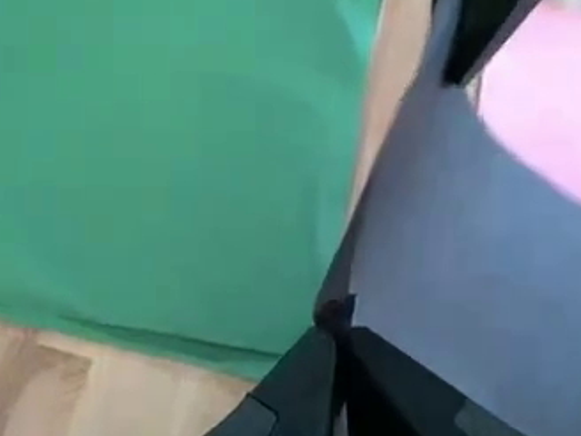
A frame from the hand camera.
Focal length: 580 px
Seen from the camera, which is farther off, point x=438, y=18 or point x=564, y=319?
point x=564, y=319

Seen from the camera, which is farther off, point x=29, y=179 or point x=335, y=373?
point x=29, y=179

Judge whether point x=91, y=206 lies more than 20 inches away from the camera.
no

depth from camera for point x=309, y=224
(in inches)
10.3 inches

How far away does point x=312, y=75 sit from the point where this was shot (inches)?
11.3 inches

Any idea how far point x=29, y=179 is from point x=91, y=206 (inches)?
1.2 inches

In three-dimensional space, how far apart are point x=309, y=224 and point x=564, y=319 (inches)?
4.9 inches

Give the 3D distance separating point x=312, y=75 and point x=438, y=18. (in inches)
6.1 inches

